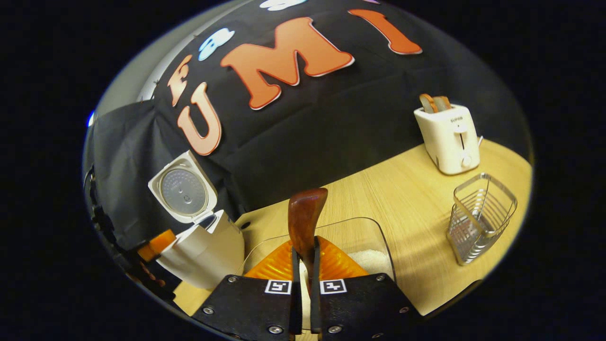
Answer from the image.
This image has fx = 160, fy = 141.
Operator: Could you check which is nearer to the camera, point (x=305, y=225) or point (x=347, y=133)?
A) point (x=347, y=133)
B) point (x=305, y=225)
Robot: B
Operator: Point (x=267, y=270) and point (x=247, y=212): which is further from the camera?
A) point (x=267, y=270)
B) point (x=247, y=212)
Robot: B
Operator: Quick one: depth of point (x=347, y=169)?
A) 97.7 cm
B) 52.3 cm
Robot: B
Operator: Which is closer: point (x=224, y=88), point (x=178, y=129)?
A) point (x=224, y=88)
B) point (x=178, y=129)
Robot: A
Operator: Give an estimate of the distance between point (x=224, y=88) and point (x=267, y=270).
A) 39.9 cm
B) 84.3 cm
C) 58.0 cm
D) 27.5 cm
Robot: C
